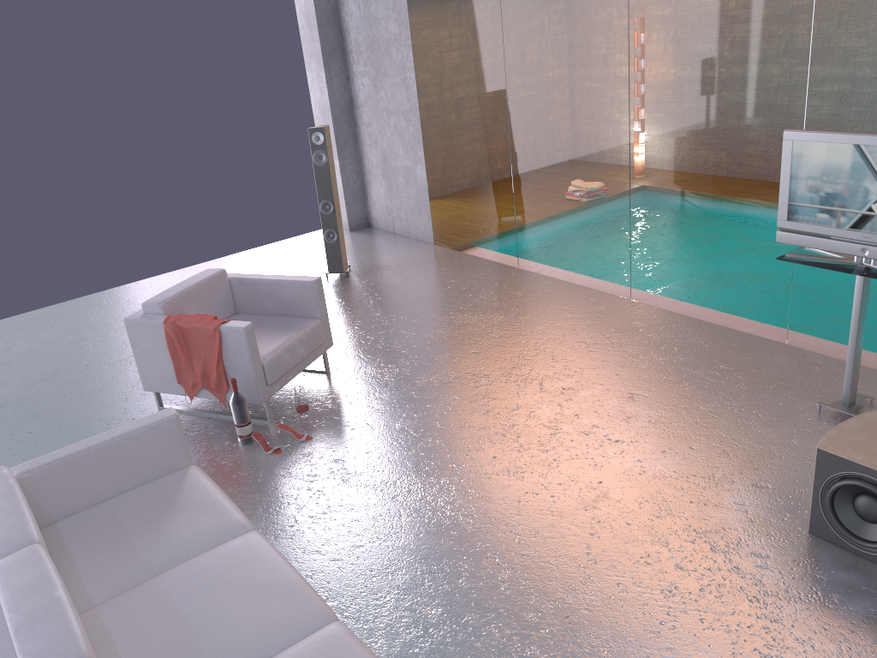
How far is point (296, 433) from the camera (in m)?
4.75
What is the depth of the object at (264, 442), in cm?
469.0
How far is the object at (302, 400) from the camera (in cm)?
498.1
